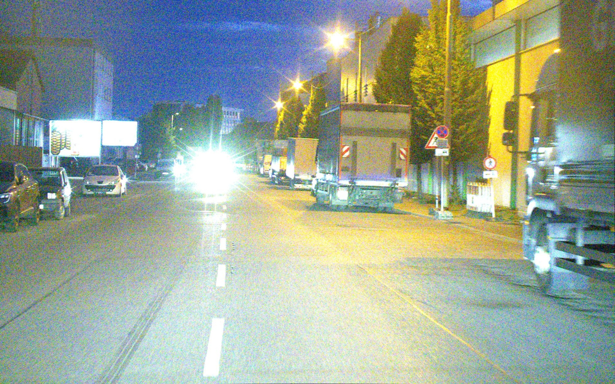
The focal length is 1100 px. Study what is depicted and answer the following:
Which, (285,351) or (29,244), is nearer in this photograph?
(285,351)

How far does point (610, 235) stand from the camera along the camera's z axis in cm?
1278

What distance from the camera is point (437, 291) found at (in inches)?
542

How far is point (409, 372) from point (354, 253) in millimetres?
10666

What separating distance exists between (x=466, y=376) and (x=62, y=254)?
1138 cm

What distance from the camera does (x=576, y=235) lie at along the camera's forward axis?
13351mm

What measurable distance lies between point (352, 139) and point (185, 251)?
66.8 ft

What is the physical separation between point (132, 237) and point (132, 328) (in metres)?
12.1

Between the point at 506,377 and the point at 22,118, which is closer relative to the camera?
the point at 506,377

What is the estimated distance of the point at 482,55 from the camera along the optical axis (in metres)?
48.5

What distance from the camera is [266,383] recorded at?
311 inches

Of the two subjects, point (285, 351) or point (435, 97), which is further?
point (435, 97)

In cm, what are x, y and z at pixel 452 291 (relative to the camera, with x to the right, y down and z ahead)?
(184, 128, 1371)

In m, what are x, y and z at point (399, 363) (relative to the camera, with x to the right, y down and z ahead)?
(0.74, 1.38, 8.69)

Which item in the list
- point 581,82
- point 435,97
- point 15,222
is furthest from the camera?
point 435,97

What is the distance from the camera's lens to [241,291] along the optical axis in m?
13.4

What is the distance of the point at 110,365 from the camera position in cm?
848

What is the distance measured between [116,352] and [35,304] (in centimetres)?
326

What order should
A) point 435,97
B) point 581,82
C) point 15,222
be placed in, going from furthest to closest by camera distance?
point 435,97 → point 15,222 → point 581,82

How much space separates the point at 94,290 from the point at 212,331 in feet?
11.9

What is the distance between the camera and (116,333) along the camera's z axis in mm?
10059

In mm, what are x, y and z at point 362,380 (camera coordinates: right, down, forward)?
(412, 1395, 7995)

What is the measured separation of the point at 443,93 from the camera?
4395 cm
